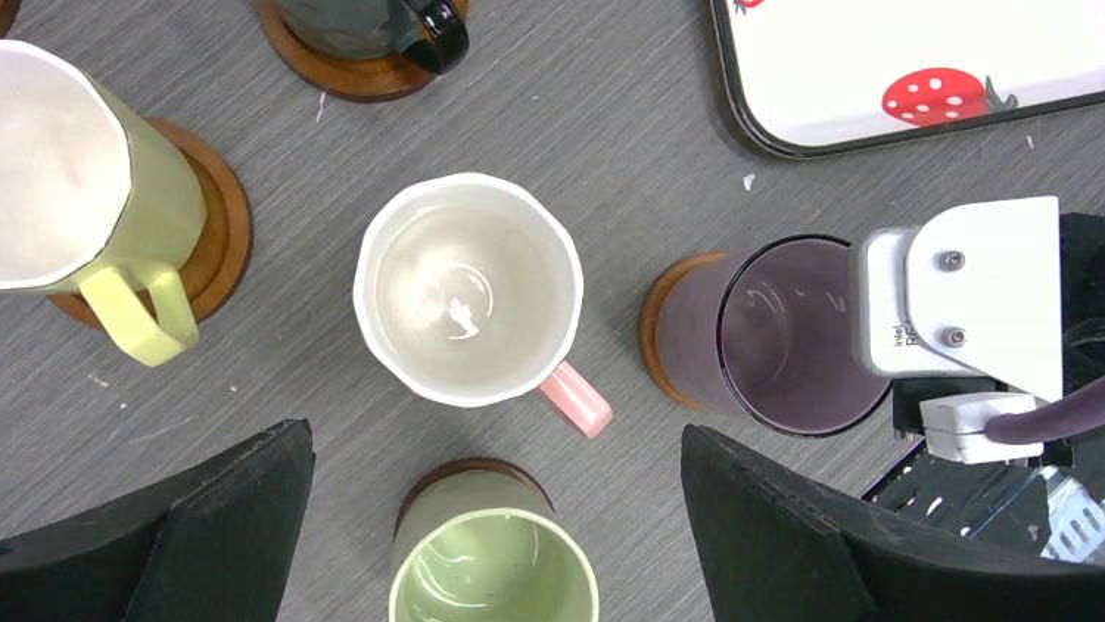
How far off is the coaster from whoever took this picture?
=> 35.1 cm.
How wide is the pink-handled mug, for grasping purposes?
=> 8.1 cm.
